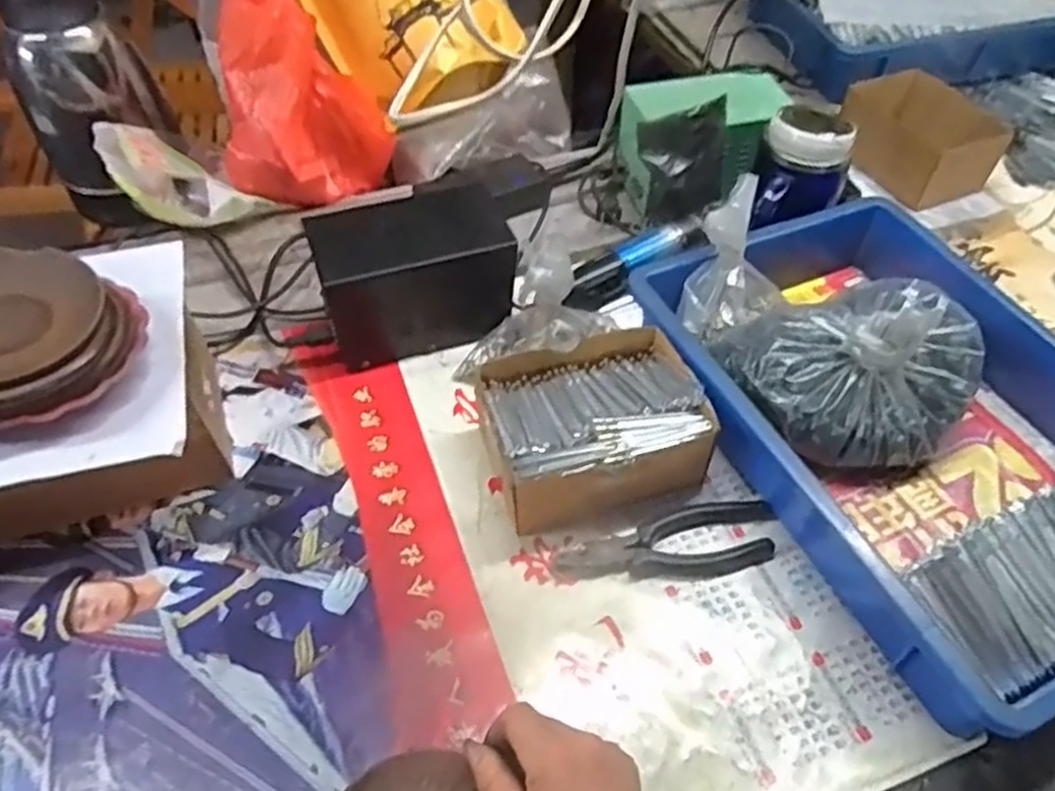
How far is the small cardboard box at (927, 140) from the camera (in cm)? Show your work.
Edge pixels: (848, 90), (985, 183)
Actual span across the view ≈ 18.7 cm
Span in the image = √((985 − 848)² + (183 − 90)²) = 166 px
Focal length ≈ 740 px
Distance from the camera = focal length × actual span ÷ span in the image = 740 × 18.7 ÷ 166 = 83.4 cm
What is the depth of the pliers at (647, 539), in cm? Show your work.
Edge pixels: (555, 558), (775, 546)
Actual span across the view ≈ 16.5 cm
Span in the image = √((775 − 555)² + (558 − 546)²) = 220 px
Distance from the camera = focal length × actual span ÷ span in the image = 740 × 16.5 ÷ 220 = 55.5 cm
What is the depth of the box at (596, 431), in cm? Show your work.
Edge pixels: (490, 457), (703, 390)
Actual span across the view ≈ 17.7 cm
Span in the image = √((703 − 490)² + (457 − 390)²) = 223 px
Distance from the camera = focal length × actual span ÷ span in the image = 740 × 17.7 ÷ 223 = 58.7 cm
